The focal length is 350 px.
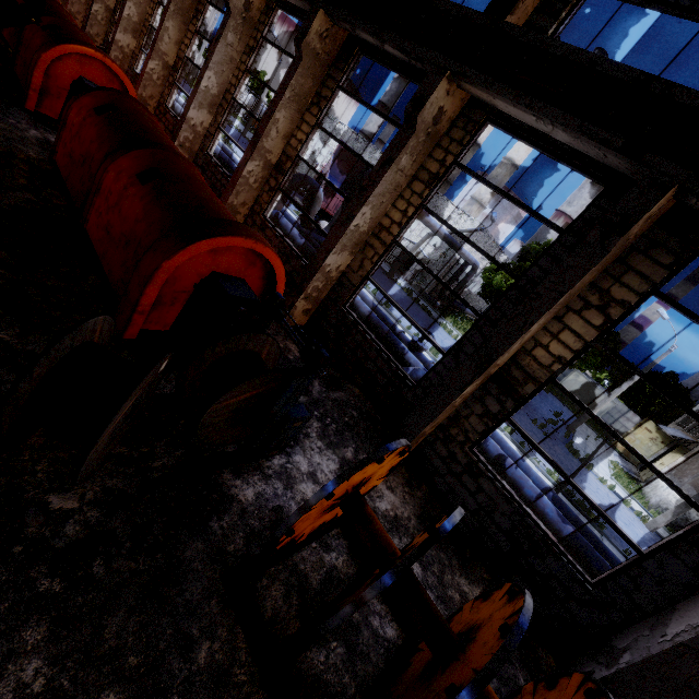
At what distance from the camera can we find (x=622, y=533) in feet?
18.5

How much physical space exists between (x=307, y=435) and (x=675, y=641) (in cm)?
593

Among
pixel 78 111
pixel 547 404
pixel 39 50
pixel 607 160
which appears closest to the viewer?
pixel 607 160

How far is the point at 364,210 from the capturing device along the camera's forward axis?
7922 mm

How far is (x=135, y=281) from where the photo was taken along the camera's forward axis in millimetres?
5160

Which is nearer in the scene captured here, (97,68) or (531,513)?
(531,513)

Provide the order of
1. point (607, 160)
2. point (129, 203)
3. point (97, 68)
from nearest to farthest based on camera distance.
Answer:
point (607, 160) < point (129, 203) < point (97, 68)

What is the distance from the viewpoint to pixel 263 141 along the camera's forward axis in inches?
396

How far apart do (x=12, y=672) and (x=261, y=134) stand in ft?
36.9

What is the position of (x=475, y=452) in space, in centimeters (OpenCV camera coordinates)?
(252, 206, 698)

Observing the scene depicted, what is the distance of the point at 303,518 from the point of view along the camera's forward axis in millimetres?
3543

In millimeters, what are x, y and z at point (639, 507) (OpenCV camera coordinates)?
(18123, 9864, 21844)

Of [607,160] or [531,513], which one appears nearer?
[607,160]

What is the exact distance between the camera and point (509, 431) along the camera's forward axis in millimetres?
16078

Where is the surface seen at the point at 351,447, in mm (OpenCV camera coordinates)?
(33, 1965, 7027)

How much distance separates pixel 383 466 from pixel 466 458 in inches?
134

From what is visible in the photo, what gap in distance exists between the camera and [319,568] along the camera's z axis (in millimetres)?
4629

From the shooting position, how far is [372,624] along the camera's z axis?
4496 mm

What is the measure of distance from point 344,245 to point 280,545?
652cm

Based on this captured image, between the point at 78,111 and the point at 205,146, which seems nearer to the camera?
the point at 78,111

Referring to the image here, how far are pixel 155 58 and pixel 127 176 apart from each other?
41.1 ft

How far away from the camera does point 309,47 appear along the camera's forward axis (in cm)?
905

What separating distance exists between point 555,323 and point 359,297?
7602 millimetres
